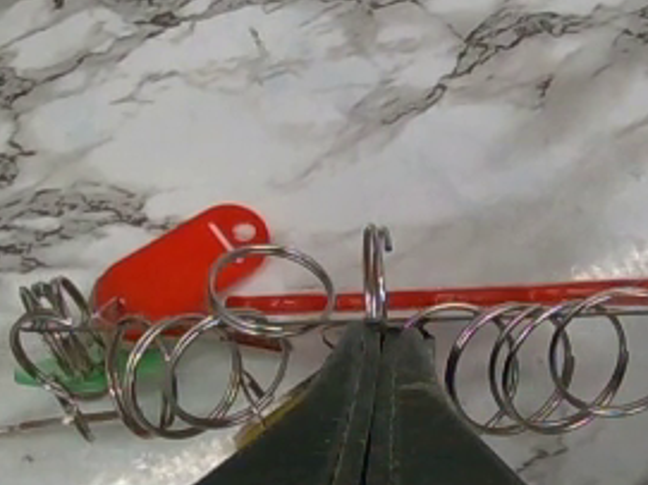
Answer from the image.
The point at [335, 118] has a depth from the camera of 269 mm.
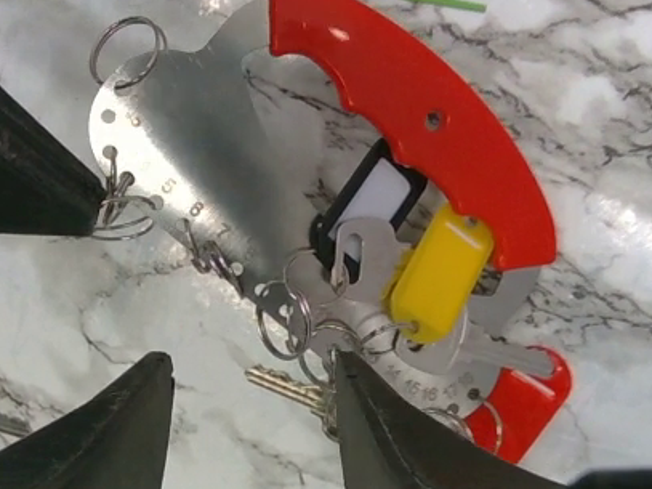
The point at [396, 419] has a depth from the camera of 99 mm.
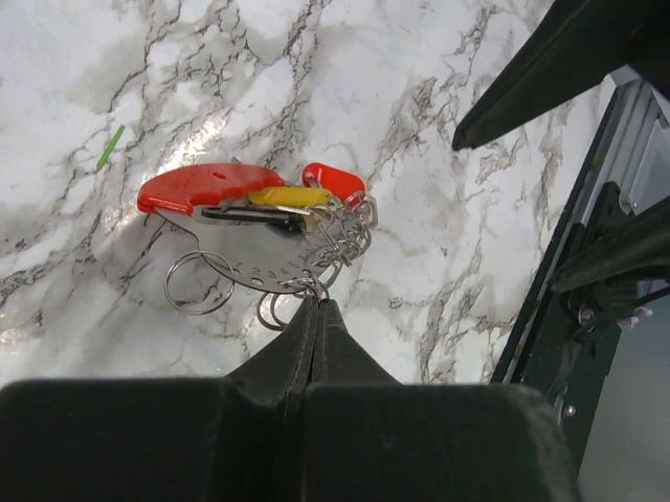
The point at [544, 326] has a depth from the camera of 407 mm.
